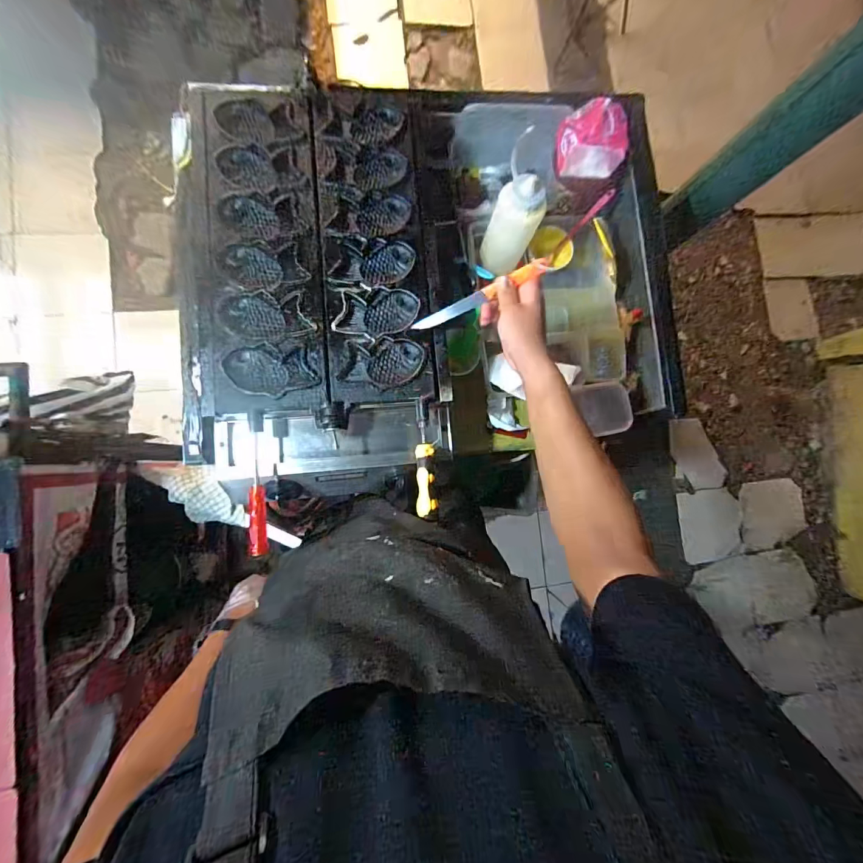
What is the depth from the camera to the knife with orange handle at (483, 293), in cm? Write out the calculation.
Edges: (417, 330), (550, 260)
Physical size across the view ≈ 20.9 cm
Size in pixels = √((550 − 417)² + (330 − 260)²) = 150 px
Focal length ≈ 390 px
Depth = focal length × physical size ÷ size in pixels = 390 × 20.9 ÷ 150 = 54.3 cm
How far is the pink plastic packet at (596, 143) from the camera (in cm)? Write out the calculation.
Edges: (598, 96), (598, 180)
Physical size across the view ≈ 14.8 cm
Size in pixels = 180 − 96 = 84 px
Depth = focal length × physical size ÷ size in pixels = 390 × 14.8 ÷ 84 = 68.7 cm
